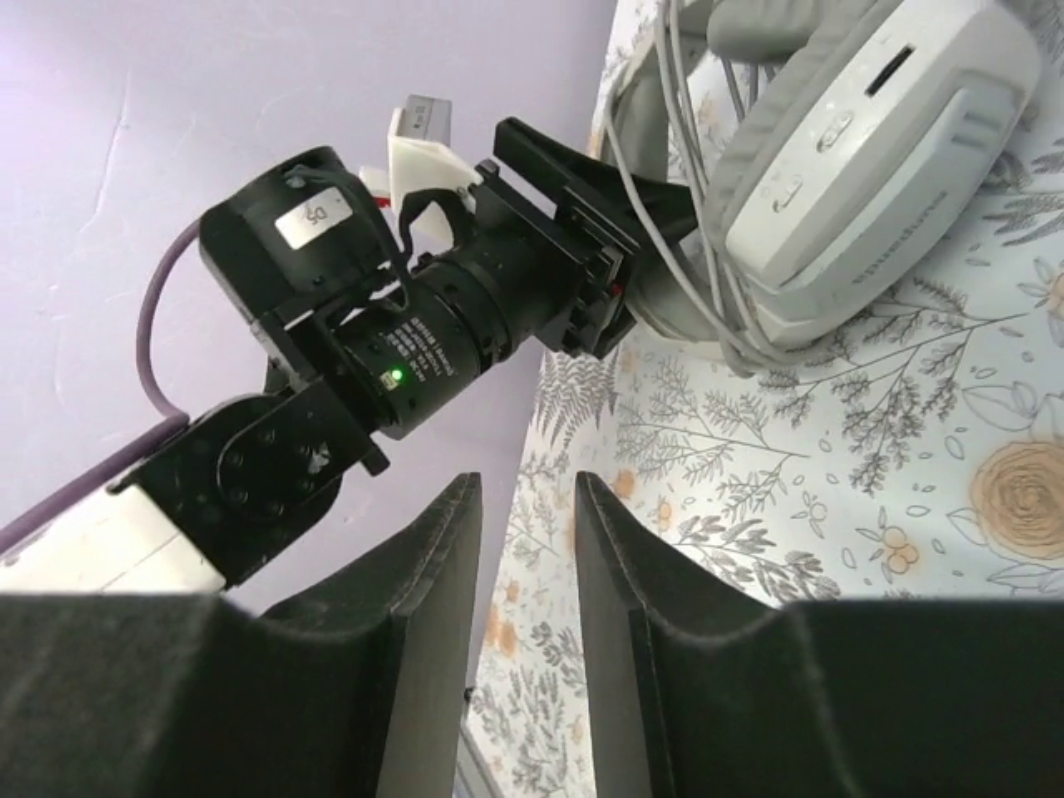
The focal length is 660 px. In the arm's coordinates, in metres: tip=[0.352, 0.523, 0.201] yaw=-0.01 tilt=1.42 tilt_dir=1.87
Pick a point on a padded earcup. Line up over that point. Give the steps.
Padded earcup: pixel (848, 25)
Spot straight below the gripper: (986, 544)
Offset right in the picture ≈ 0.051 m, after correcting for the viewing angle (in raw pixels, the point is left of the landing spot)
Offset up in the picture ≈ 0.136 m
Picture right, in the arm's axes = (cos(yaw), sin(yaw)) = (cos(-0.01), sin(-0.01)) = (1.000, -0.010)
Picture up, in the arm's axes = (-sin(yaw), cos(yaw)) = (0.010, 1.000)
Move = offset right · picture right + offset up · picture up = 0.051 · (1.000, -0.010) + 0.136 · (0.010, 1.000) = (0.052, 0.135) m
Target = tip + move = (0.352, 0.523) + (0.052, 0.135) = (0.404, 0.658) m
Distance to move = √(0.052² + 0.135²) = 0.145 m
Already lined up (within 0.02 m)? 0.145 ≥ 0.02, so no
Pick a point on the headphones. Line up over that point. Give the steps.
Headphones: pixel (888, 112)
Spot straight below the gripper: (986, 544)
Offset right in the picture ≈ 0.051 m, after correcting for the viewing angle (in raw pixels, the point is left of the landing spot)
Offset up in the picture ≈ 0.107 m
Picture right, in the arm's axes = (cos(yaw), sin(yaw)) = (cos(-0.01), sin(-0.01)) = (1.000, -0.010)
Picture up, in the arm's axes = (-sin(yaw), cos(yaw)) = (0.010, 1.000)
Move = offset right · picture right + offset up · picture up = 0.051 · (1.000, -0.010) + 0.107 · (0.010, 1.000) = (0.052, 0.106) m
Target = tip + move = (0.352, 0.523) + (0.052, 0.106) = (0.404, 0.629) m
Distance to move = √(0.052² + 0.106²) = 0.118 m
Already lined up (within 0.02 m)? 0.118 ≥ 0.02, so no
